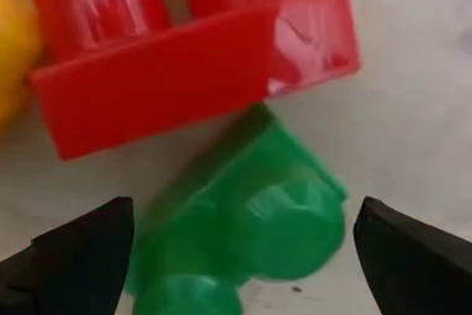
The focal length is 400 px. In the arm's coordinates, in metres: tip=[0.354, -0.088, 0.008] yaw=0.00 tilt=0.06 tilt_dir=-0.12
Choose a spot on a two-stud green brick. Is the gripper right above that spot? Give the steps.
Two-stud green brick: at (233, 226)
Spot straight below the gripper: (247, 210)
Error right in the picture ≈ -0.005 m
Error up in the picture ≈ 0.006 m, ignoring height (the point only appears below the landing spot because of the viewpoint)
Picture right, in the arm's axes = (cos(yaw), sin(yaw)) = (cos(0.00), sin(0.00)) = (1.000, 0.000)
Picture up, in the arm's axes = (-sin(yaw), cos(yaw)) = (0.000, 1.000)
Move = error right × picture right + error up × picture up = -0.005 × (1.000, 0.000) + 0.006 × (0.000, 1.000) = (-0.005, 0.006) m
Goal = tip + move = (0.354, -0.088) + (-0.005, 0.006) = (0.349, -0.082) m
Length of the move = √((-0.005)² + 0.006²) = 0.008 m
Lined up (within 0.02 m)? 0.008 < 0.02, so yes
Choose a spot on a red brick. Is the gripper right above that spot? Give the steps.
Red brick: at (197, 48)
Spot straight below the gripper: (247, 210)
Error right in the picture ≈ -0.013 m
Error up in the picture ≈ 0.044 m
Picture right, in the arm's axes = (cos(yaw), sin(yaw)) = (cos(0.00), sin(0.00)) = (1.000, 0.000)
Picture up, in the arm's axes = (-sin(yaw), cos(yaw)) = (0.000, 1.000)
Move = error right × picture right + error up × picture up = -0.013 × (1.000, 0.000) + 0.044 × (0.000, 1.000) = (-0.013, 0.044) m
Goal = tip + move = (0.354, -0.088) + (-0.013, 0.044) = (0.341, -0.044) m
Length of the move = √((-0.013)² + 0.044²) = 0.046 m
Lined up (within 0.02 m)? 0.046 ≥ 0.02, so no
